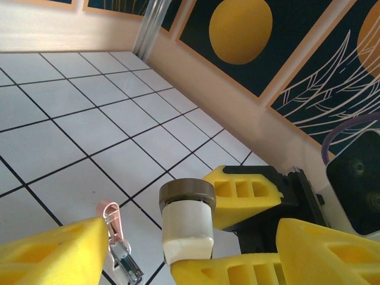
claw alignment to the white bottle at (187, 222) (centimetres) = 0.2 left, 0.3 up
